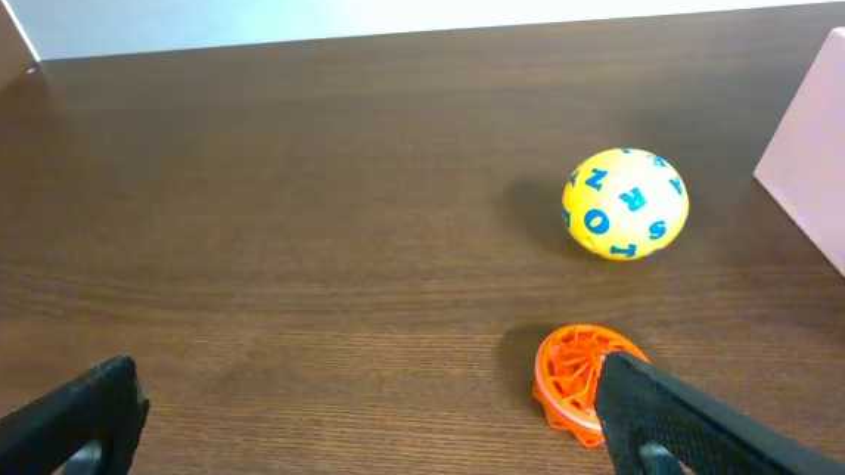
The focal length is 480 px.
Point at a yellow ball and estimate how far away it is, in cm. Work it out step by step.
Position in the image: (624, 193)
Endpoints: (599, 153), (648, 252)
Apparent size = √((648 − 599)² + (252 − 153)²) = 110 px
Physical size ≈ 6.1 cm
Distance from the camera = focal length × physical size ÷ apparent size = 480 × 6.1 ÷ 110 = 26.6 cm
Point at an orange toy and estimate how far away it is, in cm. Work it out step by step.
Position in the image: (577, 344)
Endpoints: (553, 427), (606, 329)
Apparent size = √((606 − 553)² + (427 − 329)²) = 111 px
Physical size ≈ 5.3 cm
Distance from the camera = focal length × physical size ÷ apparent size = 480 × 5.3 ÷ 111 = 22.9 cm
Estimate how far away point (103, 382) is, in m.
0.083
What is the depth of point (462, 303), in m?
0.281
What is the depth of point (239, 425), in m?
0.239
